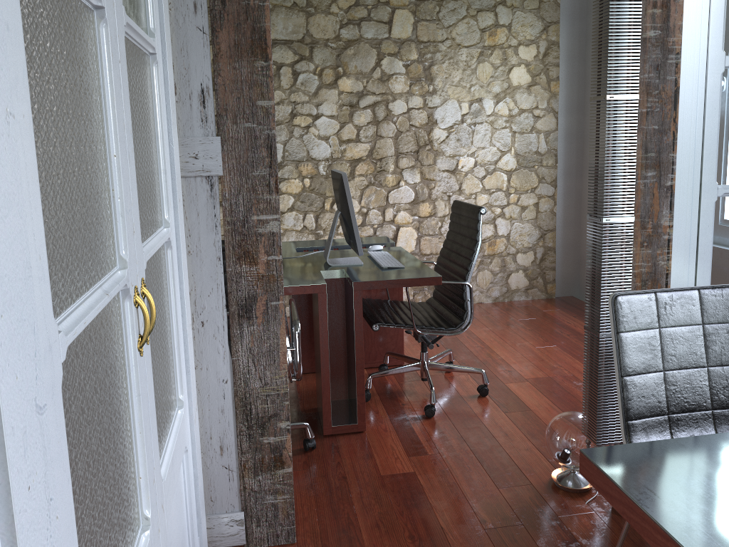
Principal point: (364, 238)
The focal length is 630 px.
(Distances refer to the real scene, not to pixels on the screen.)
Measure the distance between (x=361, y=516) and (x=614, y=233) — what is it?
1.36 metres

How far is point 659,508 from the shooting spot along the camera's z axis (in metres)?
1.21

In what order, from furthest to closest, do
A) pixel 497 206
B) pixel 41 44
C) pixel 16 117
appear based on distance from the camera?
1. pixel 497 206
2. pixel 41 44
3. pixel 16 117

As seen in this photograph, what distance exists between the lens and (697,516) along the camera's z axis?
118cm

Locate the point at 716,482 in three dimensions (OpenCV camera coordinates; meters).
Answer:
(0.72, 0.50, 1.29)

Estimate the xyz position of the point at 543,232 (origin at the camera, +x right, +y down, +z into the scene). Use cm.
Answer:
(150, -5, 527)

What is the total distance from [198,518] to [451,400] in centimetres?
186

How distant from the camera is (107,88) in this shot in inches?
38.3

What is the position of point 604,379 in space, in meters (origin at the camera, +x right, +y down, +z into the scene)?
(0.83, 0.49, 2.18)

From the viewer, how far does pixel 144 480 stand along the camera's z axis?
108 centimetres

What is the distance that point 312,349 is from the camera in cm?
375

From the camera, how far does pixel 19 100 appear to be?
0.58 metres

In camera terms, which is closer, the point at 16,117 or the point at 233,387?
the point at 16,117

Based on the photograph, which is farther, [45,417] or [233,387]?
[233,387]

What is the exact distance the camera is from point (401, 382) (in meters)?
3.59

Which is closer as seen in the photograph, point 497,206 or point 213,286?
point 213,286

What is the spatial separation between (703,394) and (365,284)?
147 cm

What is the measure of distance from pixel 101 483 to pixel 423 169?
4.33 meters

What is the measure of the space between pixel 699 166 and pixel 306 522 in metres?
1.86

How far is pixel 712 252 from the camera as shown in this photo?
220cm

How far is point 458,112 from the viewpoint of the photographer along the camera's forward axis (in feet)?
16.4

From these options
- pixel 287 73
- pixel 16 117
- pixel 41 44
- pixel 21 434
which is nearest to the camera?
pixel 21 434

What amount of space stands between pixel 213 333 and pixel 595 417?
1341 millimetres
